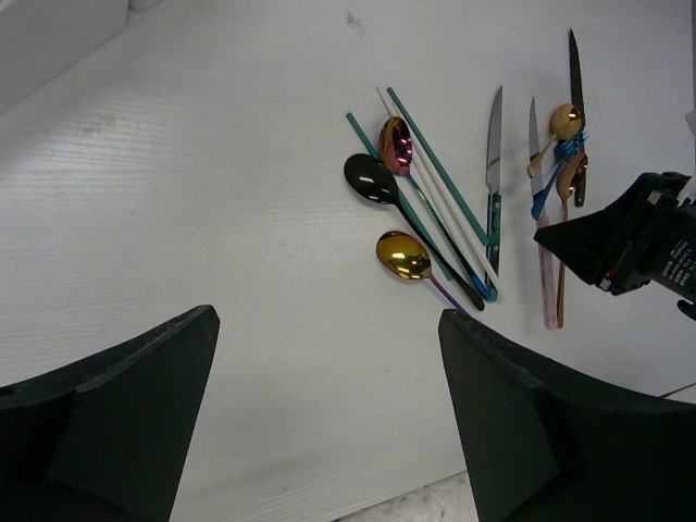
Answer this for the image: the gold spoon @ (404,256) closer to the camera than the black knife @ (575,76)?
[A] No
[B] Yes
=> B
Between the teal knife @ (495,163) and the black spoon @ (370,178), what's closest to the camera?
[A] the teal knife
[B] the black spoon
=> B
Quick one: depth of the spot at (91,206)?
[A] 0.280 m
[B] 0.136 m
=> A
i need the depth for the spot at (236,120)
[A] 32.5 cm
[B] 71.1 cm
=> A
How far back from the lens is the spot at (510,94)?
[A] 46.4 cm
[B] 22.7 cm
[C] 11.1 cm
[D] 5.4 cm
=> A
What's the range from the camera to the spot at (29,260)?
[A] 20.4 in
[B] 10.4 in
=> B
